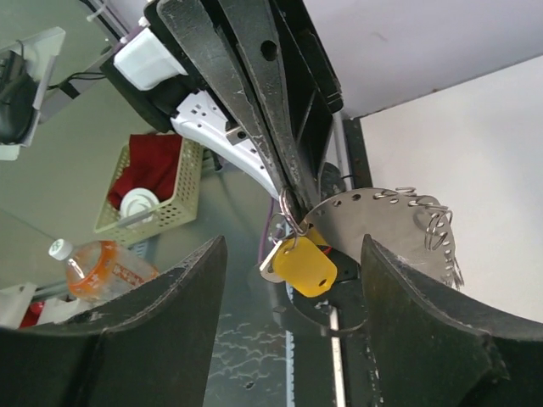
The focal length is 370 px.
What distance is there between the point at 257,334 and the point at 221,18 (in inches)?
18.97

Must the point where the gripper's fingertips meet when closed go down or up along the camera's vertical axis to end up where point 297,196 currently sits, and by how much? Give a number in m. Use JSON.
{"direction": "up", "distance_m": 0.020}

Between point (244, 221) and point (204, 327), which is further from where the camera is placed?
point (244, 221)

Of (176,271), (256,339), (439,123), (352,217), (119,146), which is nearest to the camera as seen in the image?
(176,271)

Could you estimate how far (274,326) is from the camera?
0.556 metres

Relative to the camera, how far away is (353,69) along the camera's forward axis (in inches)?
28.26

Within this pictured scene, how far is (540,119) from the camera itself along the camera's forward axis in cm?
54.2

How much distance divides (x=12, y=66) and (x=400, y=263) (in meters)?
0.666

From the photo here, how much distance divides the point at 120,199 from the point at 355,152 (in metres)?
0.529

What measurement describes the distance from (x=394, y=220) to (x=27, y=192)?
1439mm

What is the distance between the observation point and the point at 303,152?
18.3cm

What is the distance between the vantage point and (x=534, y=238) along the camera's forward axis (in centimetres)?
45.3

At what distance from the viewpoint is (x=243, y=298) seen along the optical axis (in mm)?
613

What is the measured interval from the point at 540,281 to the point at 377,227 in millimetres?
396

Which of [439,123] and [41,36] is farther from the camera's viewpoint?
[439,123]

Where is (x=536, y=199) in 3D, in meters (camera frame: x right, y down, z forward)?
(0.367, -0.005, 0.478)

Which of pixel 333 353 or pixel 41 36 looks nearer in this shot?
pixel 333 353

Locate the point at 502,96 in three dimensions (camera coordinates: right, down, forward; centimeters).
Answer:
(39.9, -18.5, 60.1)

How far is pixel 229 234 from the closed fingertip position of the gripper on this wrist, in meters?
0.576

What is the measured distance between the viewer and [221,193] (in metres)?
0.799

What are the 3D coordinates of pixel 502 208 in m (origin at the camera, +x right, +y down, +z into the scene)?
(0.328, 0.007, 0.494)

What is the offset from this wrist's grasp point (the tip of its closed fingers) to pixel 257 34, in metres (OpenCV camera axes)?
(-0.015, -0.094, 0.018)

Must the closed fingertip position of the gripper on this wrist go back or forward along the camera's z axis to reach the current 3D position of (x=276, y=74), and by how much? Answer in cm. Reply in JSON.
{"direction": "forward", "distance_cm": 2.2}

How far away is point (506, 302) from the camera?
0.428m

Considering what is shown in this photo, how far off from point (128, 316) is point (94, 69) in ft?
2.400

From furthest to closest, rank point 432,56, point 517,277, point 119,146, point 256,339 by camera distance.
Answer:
point 119,146, point 432,56, point 256,339, point 517,277

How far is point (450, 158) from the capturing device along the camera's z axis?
582 millimetres
